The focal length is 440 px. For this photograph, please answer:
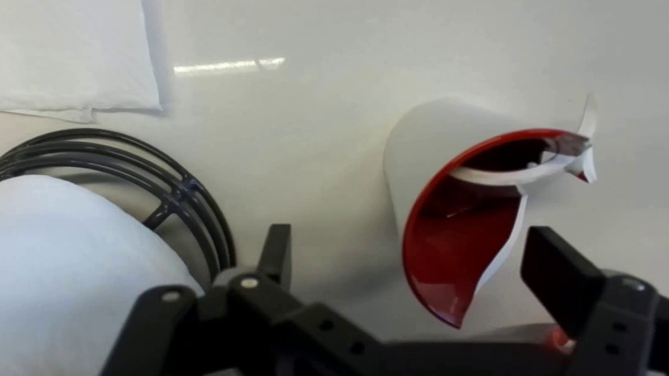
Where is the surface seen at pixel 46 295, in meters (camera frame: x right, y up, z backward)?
(-0.105, -0.039, -0.156)

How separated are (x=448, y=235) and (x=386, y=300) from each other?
99mm

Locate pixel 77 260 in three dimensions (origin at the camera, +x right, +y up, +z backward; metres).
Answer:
(-0.105, -0.030, -0.175)

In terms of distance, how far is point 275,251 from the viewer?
0.438ft

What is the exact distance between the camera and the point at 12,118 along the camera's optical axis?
0.247 meters

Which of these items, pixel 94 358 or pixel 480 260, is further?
pixel 480 260

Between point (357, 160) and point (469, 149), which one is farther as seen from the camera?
point (357, 160)

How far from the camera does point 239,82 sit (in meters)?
0.250

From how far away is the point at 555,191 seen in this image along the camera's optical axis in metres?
0.281

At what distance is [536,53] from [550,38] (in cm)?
1.0

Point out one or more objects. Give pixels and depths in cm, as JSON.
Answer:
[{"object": "broken mug", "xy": [460, 224], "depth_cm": 23.3}]

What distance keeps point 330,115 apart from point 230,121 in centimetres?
5.9

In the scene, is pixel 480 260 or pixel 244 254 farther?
pixel 244 254

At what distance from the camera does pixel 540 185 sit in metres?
0.279

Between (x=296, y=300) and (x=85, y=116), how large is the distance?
20.8 cm

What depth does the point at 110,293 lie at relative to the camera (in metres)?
0.175

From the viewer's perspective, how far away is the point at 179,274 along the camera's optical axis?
0.222m

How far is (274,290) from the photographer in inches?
4.39
